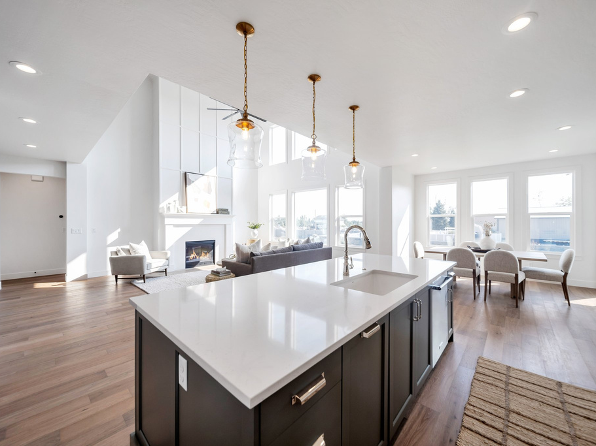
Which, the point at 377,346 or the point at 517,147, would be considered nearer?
the point at 377,346

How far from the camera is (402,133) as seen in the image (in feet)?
11.6

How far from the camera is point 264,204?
8876 mm

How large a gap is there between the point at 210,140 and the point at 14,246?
498cm

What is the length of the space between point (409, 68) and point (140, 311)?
2538 millimetres

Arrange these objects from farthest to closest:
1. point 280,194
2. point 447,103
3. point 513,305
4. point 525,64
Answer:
point 280,194, point 513,305, point 447,103, point 525,64

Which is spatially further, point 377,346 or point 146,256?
point 146,256

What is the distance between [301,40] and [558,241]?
247 inches

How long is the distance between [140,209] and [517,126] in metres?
7.85

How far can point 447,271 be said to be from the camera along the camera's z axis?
2235 millimetres

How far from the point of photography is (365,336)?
1.05 m

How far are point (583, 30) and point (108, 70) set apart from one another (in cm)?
350

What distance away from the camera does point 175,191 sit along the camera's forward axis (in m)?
6.95

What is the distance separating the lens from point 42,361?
96.0 inches

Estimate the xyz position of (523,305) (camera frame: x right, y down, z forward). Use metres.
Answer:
(3.46, 1.27, 3.67)

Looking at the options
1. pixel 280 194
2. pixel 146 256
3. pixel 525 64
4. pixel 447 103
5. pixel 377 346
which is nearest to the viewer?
pixel 377 346

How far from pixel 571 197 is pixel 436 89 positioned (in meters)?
4.73

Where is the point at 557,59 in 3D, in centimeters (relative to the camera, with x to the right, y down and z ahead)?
(201, -127, 184)

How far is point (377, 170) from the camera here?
20.2 feet

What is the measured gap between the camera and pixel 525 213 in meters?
5.11

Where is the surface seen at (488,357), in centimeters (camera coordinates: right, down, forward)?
(180, 127, 228)

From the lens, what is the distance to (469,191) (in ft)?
19.0

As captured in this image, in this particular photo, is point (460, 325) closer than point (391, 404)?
No
